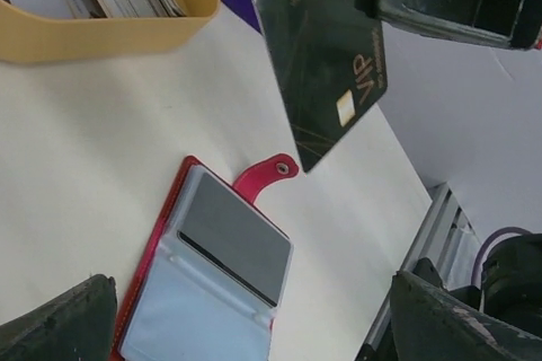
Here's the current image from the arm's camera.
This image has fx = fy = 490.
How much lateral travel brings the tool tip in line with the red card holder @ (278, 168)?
1.8 cm right
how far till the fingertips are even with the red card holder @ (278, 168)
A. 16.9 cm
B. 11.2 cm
A. 16.9 cm
